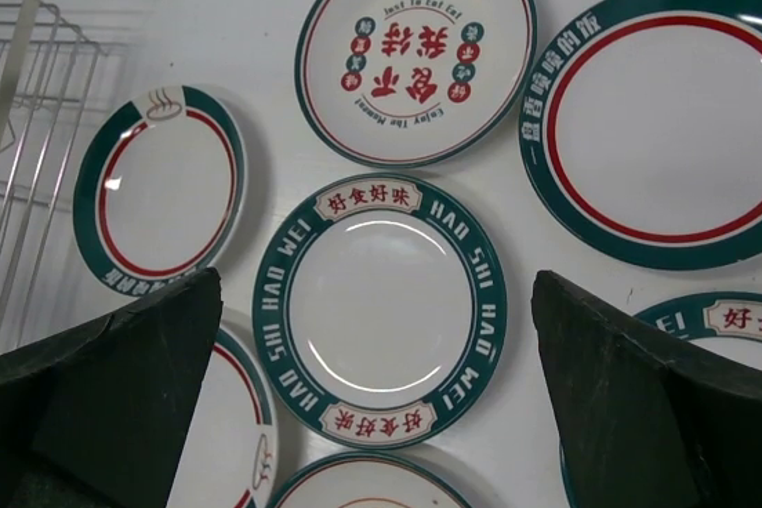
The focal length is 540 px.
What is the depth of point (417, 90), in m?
0.439
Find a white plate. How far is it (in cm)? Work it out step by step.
Location: (417, 42)
Opposite edges: (297, 49), (533, 49)
Size in the image = 533 − 297 = 236 px
True size ≈ 19.8 cm
Distance = focal length × true size / size in the image = 540 × 19.8 / 236 = 45.3 cm
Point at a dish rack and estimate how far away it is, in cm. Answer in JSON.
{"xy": [18, 66], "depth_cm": 46.2}
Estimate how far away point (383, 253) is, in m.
0.423
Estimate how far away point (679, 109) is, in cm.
36.6
